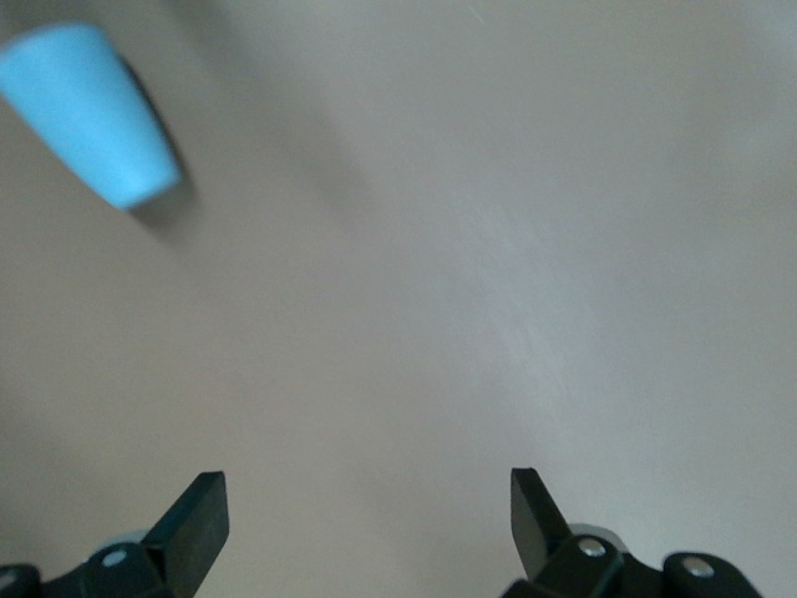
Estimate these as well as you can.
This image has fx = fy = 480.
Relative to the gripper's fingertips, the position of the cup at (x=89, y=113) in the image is higher.
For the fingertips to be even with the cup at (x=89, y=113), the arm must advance 17.5 centimetres.
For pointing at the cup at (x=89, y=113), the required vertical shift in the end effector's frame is up.
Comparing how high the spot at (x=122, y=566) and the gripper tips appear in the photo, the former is lower.
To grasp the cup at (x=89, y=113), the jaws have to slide left.
